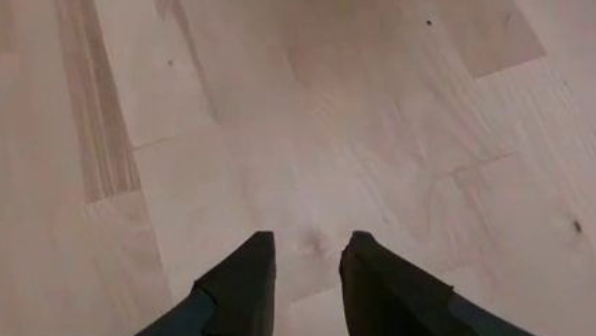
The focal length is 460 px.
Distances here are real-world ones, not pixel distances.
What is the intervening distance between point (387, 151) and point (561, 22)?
13.6 cm

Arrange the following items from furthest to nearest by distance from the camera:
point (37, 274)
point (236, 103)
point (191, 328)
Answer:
point (236, 103)
point (37, 274)
point (191, 328)

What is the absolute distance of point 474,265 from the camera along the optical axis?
227mm

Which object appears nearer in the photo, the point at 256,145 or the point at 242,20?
the point at 256,145

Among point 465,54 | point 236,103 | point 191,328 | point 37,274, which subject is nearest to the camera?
point 191,328

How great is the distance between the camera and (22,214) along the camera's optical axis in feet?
0.711

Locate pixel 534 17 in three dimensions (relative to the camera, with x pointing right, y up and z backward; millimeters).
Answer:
(138, 88, -277)

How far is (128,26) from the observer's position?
25.4 cm

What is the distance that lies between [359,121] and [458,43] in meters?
0.078

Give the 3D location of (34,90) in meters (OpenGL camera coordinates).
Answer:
(-0.142, 0.042, -0.238)

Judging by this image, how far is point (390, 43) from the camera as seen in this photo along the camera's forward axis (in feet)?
0.865

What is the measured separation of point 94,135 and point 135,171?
3.0cm

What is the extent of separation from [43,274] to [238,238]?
9.3cm

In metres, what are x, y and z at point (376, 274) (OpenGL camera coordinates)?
(0.014, -0.019, -0.082)

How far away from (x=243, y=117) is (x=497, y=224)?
0.139 m

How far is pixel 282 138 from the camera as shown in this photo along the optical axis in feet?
0.788

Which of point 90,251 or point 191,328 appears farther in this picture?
point 90,251

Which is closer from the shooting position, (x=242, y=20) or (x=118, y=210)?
(x=118, y=210)

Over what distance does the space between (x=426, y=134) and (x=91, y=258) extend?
180 mm

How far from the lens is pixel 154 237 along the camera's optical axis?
219 mm

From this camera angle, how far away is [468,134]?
0.818ft

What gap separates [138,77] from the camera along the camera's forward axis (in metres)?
0.245

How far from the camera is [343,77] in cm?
25.4
